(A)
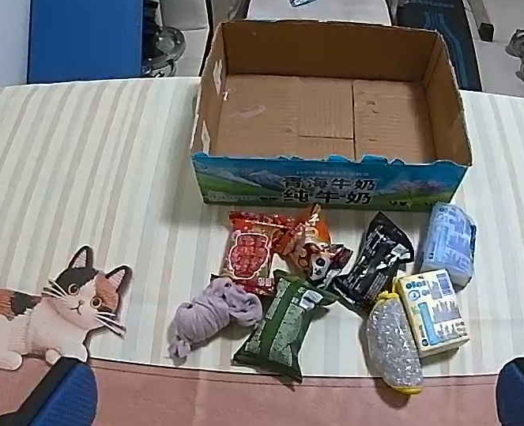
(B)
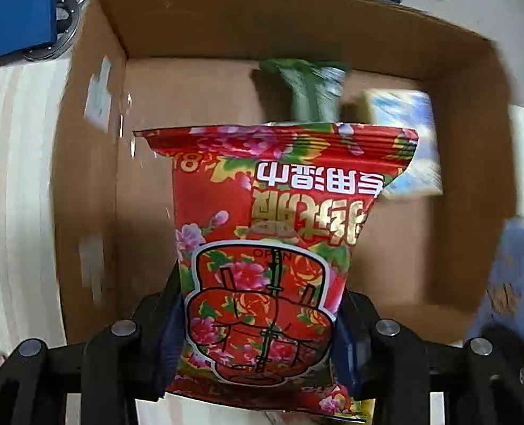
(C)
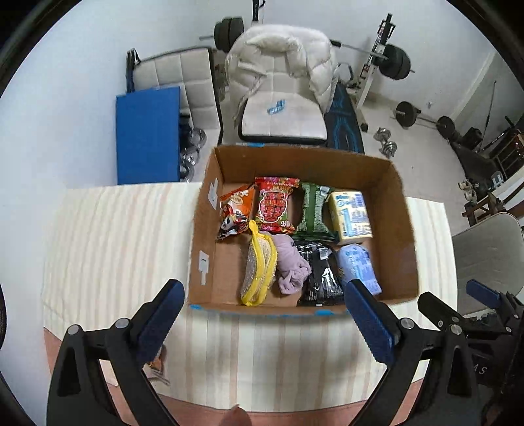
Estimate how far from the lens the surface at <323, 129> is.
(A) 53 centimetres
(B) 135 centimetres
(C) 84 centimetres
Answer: (C)
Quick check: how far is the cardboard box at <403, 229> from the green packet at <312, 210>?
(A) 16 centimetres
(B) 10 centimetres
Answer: (A)
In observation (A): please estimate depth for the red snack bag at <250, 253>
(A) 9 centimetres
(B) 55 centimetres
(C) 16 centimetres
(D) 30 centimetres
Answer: (B)
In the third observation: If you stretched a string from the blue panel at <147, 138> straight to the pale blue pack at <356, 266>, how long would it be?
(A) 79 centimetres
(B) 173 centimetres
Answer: (A)
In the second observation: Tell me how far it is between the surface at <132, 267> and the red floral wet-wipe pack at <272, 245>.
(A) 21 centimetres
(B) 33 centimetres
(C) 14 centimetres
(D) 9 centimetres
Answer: (A)
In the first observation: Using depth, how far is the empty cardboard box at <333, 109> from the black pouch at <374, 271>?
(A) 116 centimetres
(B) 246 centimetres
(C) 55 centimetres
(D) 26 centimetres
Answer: (D)
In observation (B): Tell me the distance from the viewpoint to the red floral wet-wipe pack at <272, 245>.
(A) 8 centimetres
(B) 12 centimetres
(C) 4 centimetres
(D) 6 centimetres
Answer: (A)
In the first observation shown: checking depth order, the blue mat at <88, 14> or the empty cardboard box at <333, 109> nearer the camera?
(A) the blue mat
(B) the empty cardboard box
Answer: (B)
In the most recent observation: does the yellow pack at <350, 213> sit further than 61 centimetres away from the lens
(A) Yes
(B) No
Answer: (B)
